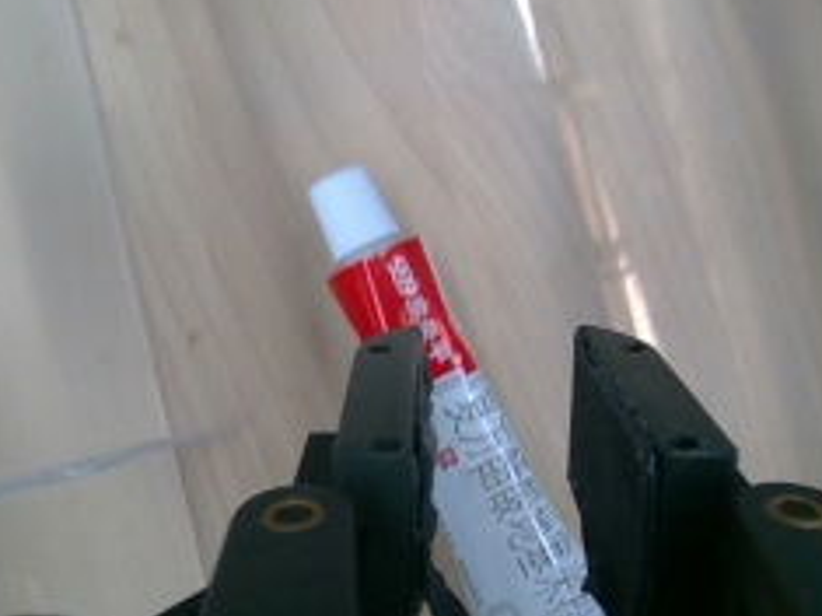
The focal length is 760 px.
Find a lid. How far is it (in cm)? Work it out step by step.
Location: (358, 222)
Edge pixels: (333, 173), (367, 246)
Span in the image = √((367 - 333)² + (246 - 173)²) = 81 px
Actual span ≈ 1.6 cm
Distance from the camera = focal length × actual span / span in the image = 760 × 1.6 / 81 = 15.0 cm
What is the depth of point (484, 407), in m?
0.151
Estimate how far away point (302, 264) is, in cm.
16.9
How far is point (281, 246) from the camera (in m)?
0.169
